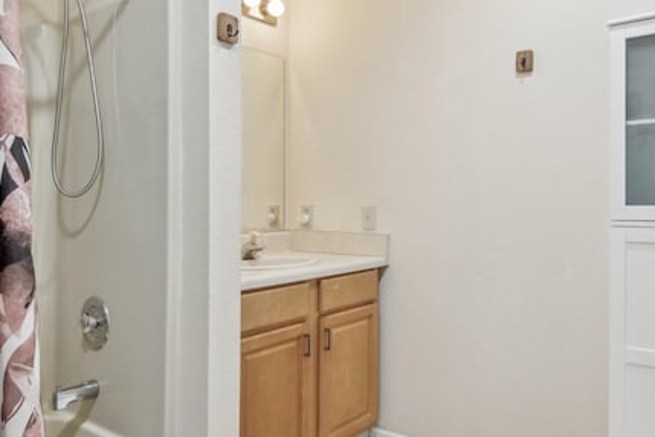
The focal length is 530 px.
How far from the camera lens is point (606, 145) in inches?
79.0

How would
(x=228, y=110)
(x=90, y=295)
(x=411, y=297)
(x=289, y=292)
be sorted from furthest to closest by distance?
(x=411, y=297), (x=289, y=292), (x=90, y=295), (x=228, y=110)

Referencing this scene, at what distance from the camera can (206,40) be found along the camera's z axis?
1.47m

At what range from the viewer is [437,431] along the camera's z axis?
252cm

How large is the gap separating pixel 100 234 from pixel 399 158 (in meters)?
1.44

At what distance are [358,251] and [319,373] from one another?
0.69 metres

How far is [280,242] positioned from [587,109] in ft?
5.68

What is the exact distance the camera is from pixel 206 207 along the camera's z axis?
149 cm

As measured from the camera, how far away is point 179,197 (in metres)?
1.56

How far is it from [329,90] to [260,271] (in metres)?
1.16

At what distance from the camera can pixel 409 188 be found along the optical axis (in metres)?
2.60

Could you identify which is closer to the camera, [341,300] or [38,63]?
[38,63]

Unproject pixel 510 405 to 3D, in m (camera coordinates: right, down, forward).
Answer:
(0.81, 0.82, 2.29)

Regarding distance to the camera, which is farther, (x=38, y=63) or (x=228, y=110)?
(x=38, y=63)

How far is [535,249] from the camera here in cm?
221

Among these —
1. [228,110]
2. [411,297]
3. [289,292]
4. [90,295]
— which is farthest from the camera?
[411,297]

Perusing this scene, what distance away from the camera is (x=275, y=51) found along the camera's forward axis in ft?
9.84

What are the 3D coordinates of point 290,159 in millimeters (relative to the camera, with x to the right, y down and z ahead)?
(-207, -344, 3070)

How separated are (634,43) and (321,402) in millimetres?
1902

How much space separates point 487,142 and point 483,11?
60cm

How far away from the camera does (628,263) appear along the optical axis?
1.68m

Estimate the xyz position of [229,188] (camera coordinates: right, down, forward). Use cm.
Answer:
(-28, -9, 153)

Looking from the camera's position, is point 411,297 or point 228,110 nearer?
point 228,110
